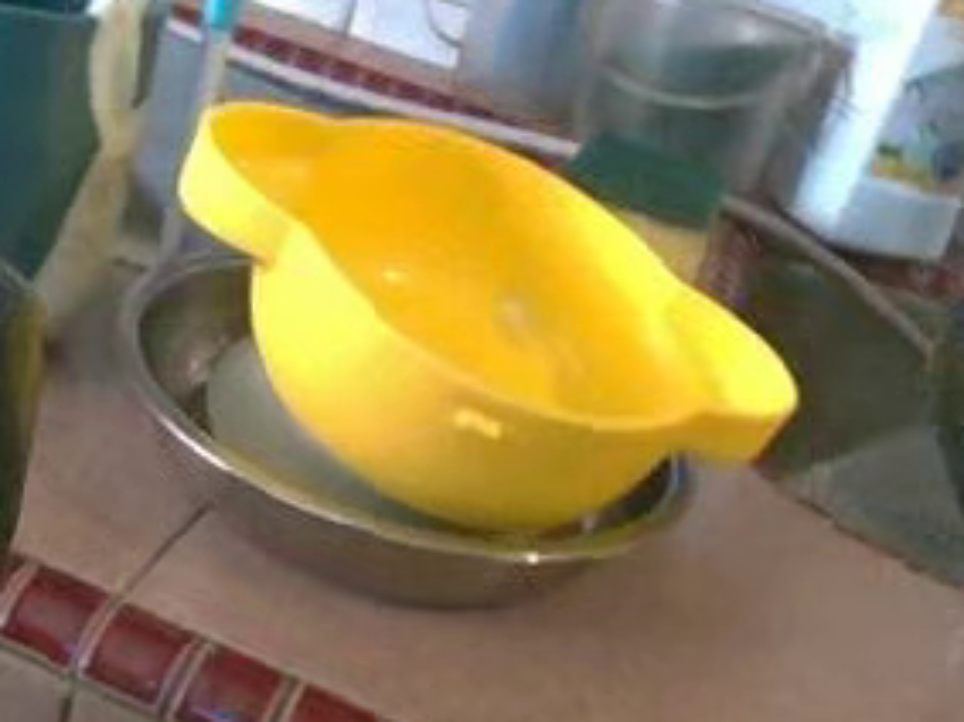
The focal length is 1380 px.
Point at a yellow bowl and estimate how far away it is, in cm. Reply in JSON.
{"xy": [522, 417], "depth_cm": 26.7}
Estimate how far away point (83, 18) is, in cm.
31.0
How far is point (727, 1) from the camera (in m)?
0.69
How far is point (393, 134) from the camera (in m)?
0.34
